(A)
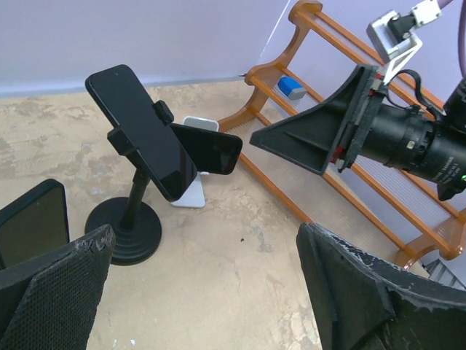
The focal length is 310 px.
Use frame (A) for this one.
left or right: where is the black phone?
left
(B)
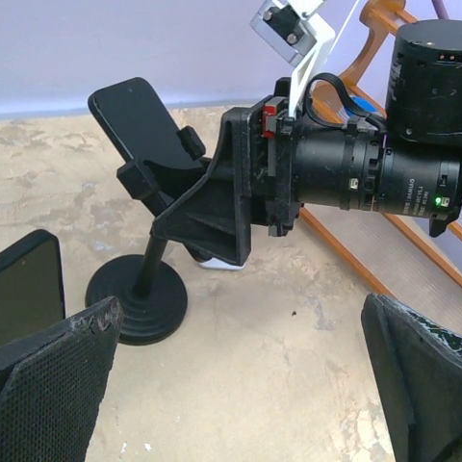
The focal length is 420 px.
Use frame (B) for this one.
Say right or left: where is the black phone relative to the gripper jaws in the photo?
left
